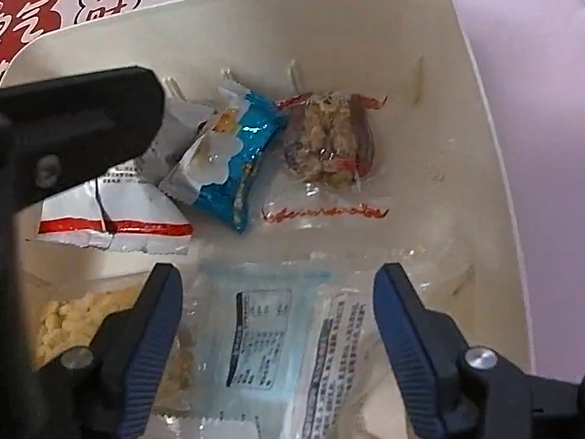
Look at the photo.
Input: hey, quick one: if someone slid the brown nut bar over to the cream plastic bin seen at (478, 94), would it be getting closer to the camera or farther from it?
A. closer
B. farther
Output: A
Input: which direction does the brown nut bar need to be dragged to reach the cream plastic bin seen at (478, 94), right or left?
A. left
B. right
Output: B
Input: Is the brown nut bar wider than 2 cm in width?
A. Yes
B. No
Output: A
